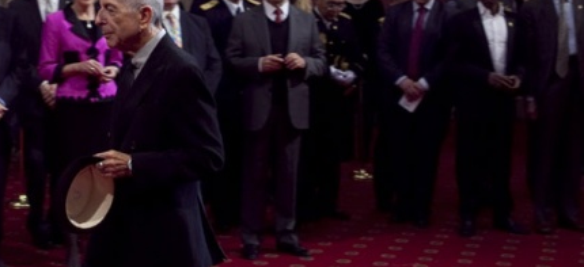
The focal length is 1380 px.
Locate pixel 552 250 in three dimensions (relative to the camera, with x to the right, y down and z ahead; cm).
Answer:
(137, 62, 733)

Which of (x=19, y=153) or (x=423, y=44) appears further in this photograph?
(x=19, y=153)

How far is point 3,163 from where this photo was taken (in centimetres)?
639

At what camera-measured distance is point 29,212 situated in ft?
24.7

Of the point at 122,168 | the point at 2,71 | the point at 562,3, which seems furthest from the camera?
the point at 562,3

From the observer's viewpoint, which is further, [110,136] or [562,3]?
[562,3]

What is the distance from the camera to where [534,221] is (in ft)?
25.9

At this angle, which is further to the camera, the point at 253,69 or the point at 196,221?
the point at 253,69

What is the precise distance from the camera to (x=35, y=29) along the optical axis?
744 cm

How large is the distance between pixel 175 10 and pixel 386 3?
25.4 ft

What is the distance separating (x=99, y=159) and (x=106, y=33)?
36 centimetres

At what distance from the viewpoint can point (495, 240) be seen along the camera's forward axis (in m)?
7.57

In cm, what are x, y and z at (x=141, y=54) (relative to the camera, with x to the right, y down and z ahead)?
(-42, -22, 388)

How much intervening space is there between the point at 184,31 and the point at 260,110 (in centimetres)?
60

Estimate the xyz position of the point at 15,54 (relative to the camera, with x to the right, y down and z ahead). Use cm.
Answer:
(-131, -37, 648)

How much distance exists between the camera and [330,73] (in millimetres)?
7964

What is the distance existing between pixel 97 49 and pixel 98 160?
2670mm

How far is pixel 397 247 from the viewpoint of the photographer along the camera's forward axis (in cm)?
732

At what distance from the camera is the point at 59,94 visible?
21.0 ft

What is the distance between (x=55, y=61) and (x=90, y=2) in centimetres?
33

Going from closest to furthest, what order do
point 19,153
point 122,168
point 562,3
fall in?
point 122,168 → point 562,3 → point 19,153

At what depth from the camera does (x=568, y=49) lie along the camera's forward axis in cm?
774

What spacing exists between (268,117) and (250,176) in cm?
33
